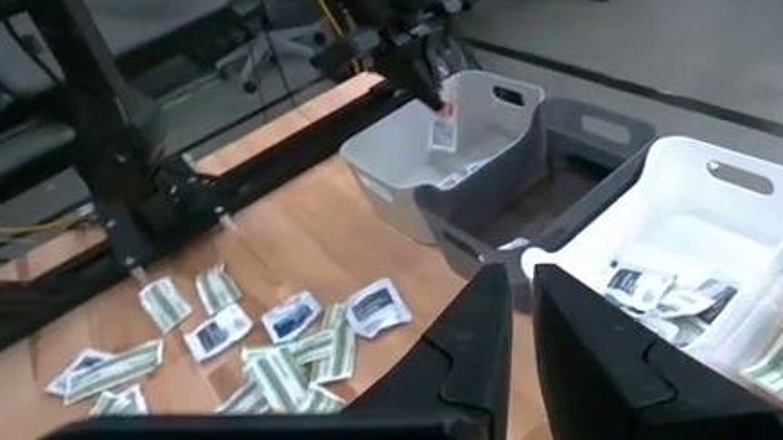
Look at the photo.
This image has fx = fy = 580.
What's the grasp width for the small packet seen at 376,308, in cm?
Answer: 4.7 centimeters.
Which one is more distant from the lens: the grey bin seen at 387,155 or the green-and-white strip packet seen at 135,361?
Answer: The grey bin.
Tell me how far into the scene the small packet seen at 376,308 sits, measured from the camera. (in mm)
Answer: 518 millimeters.
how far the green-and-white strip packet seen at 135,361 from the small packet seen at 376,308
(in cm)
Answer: 23.3 centimeters.
